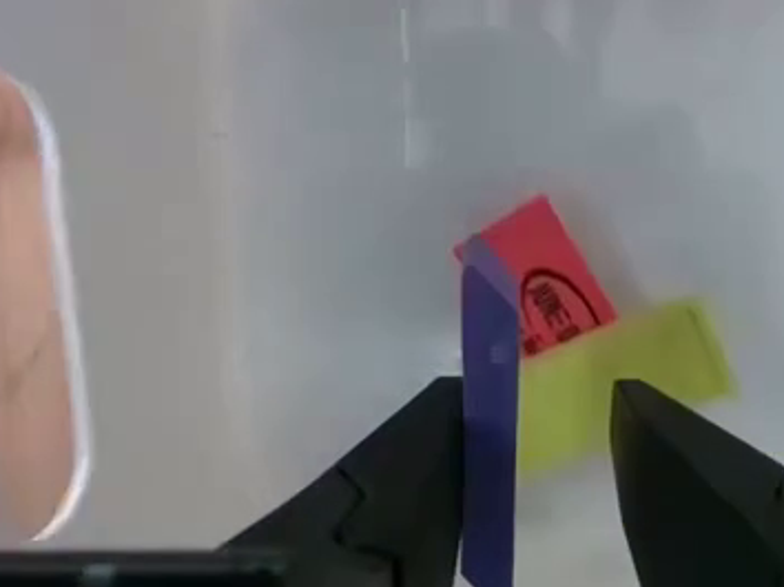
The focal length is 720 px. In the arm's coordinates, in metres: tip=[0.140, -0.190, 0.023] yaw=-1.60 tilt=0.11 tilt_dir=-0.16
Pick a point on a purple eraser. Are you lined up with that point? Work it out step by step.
Purple eraser: at (486, 417)
Going straight down, the gripper lands at: (536, 353)
Offset right in the image ≈ -0.010 m
Offset up in the image ≈ 0.006 m, ignoring height (the point only appears below the landing spot because of the viewpoint)
Image right, in the arm's axes = (cos(yaw), sin(yaw)) = (cos(-1.60), sin(-1.60)) = (-0.029, -1.000)
Image up, in the arm's axes = (-sin(yaw), cos(yaw)) = (1.000, -0.029)
Move = offset right × image right + offset up × image up = -0.010 × (-0.029, -1.000) + 0.006 × (1.000, -0.029) = (0.006, 0.010) m
New position = tip + move = (0.140, -0.190) + (0.006, 0.010) = (0.146, -0.180) m
Distance to move = √(0.006² + 0.010²) = 0.012 m
Lined up (within 0.02 m)? 0.012 < 0.02, so yes
